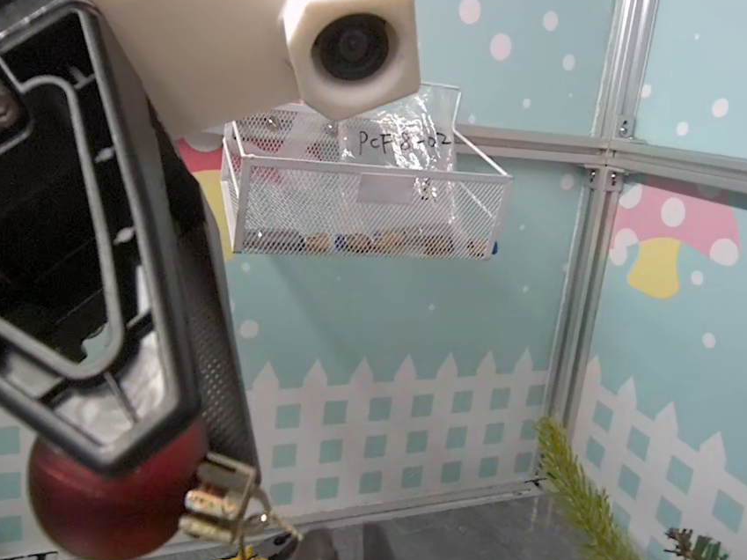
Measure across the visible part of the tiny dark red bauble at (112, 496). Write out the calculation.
Real span ≈ 2.4 cm
Edges: (30, 504), (187, 489)
Span in pixels = √((187 − 30)² + (504 − 489)²) = 158 px
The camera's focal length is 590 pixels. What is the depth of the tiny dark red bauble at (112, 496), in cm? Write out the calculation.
Depth = focal length × real span / span in pixels = 590 × 2.4 / 158 = 9.0 cm
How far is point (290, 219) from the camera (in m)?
0.503
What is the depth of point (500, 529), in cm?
69.5
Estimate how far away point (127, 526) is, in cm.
9.1
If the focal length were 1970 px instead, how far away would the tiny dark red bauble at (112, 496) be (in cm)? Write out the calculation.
Depth = focal length × real span / span in pixels = 1970 × 2.4 / 158 = 29.9 cm
